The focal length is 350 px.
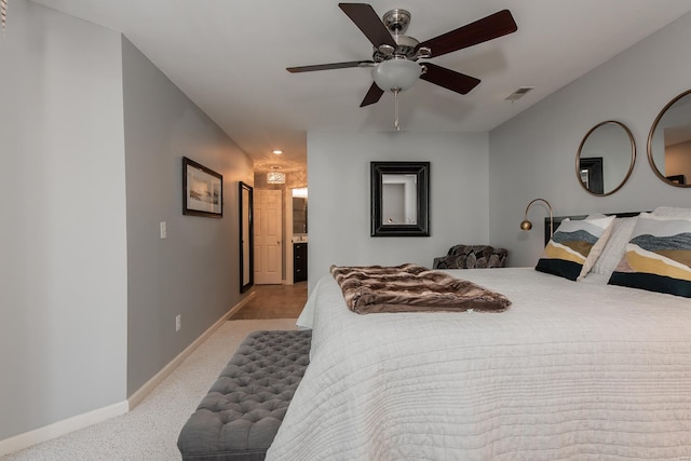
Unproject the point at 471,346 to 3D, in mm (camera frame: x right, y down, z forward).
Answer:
(387, 355, 1082)

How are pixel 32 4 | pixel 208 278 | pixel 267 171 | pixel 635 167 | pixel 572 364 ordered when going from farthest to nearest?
pixel 267 171 → pixel 208 278 → pixel 635 167 → pixel 32 4 → pixel 572 364

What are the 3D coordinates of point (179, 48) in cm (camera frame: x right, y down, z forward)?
(-113, -124, 239)

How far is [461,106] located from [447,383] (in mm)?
3172

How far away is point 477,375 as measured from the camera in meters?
1.06

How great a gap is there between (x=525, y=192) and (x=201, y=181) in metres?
3.33

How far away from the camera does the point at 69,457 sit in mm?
1751

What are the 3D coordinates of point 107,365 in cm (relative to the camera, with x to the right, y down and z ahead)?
(-144, 81, 212)

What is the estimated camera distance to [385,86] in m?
2.00

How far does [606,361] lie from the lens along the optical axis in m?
1.12

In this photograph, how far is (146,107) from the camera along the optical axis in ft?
8.16

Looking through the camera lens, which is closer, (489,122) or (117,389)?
(117,389)

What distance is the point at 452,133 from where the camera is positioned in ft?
14.8

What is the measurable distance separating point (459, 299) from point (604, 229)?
1.50 meters

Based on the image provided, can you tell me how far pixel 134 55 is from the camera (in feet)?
7.66

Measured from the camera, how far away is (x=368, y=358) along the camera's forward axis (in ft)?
3.36

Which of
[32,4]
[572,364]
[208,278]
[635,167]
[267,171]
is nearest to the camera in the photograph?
[572,364]

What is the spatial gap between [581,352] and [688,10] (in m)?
2.22

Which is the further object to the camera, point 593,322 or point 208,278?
point 208,278

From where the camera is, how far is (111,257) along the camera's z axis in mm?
2137

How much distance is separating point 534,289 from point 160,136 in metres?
2.75

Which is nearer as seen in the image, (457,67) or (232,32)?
(232,32)

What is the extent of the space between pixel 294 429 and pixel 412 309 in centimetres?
57
